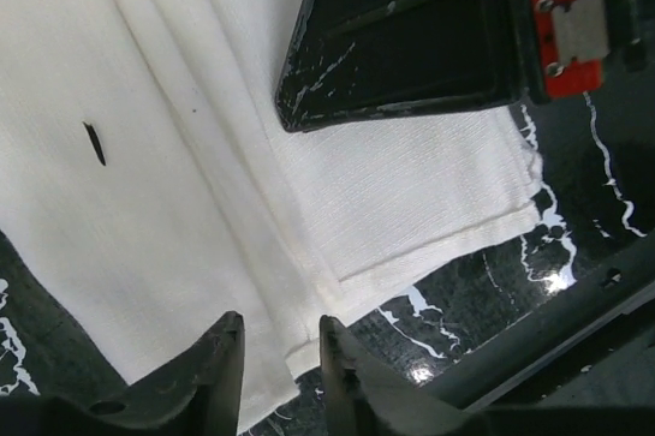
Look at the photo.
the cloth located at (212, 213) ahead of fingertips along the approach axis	3.4 cm.
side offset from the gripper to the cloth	Left: 2.5 cm.
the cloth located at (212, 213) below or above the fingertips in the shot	Above.
